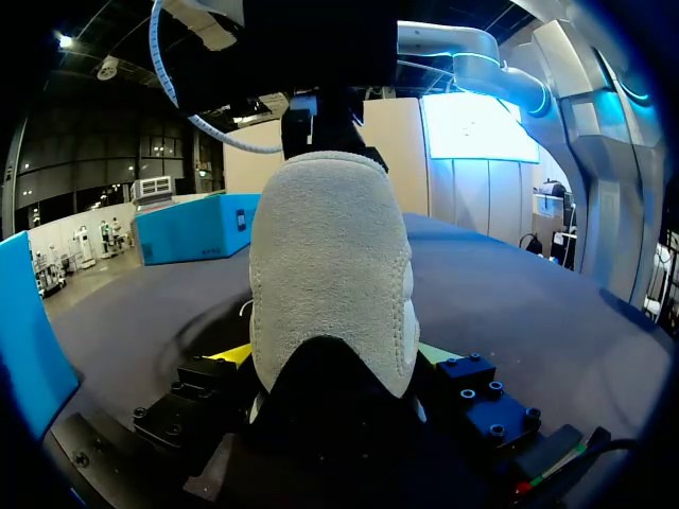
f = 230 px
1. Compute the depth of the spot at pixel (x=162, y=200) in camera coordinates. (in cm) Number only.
237.6
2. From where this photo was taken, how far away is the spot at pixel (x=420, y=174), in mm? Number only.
2043
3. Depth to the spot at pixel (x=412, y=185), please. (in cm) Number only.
209.7
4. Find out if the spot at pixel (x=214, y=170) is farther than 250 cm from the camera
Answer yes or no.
Yes
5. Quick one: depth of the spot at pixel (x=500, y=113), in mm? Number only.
1211
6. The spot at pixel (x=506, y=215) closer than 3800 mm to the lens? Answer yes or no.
Yes
